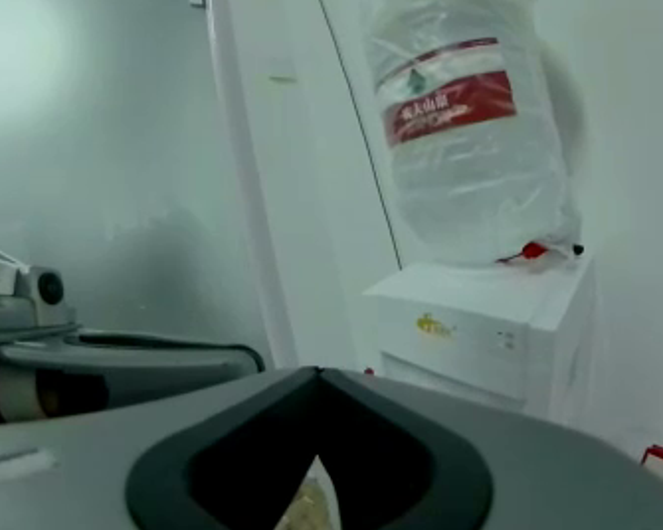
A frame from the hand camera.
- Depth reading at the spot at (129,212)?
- About 69.6 centimetres from the camera.
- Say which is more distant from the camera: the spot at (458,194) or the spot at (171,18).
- It would be the spot at (171,18).
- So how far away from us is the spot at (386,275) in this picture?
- I'd say 80.1 centimetres.
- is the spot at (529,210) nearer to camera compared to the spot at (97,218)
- yes
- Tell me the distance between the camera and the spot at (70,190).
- Approximately 60.9 centimetres.
